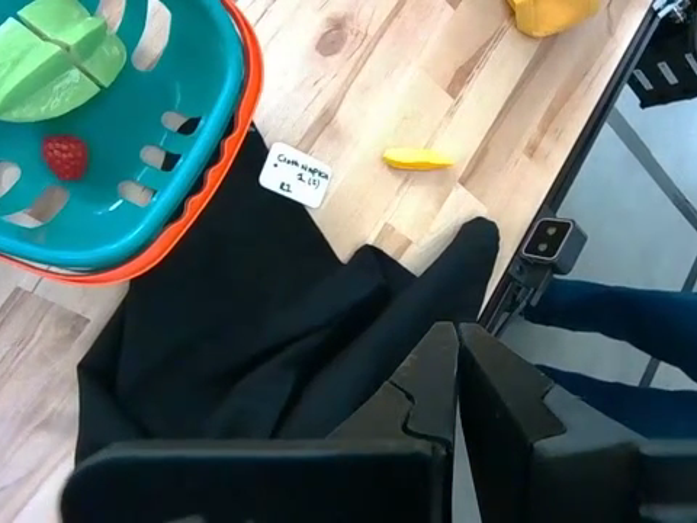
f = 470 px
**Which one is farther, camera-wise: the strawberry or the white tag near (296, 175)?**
The white tag.

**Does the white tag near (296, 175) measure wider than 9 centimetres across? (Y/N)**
N.

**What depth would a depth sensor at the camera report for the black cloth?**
34.1 centimetres.

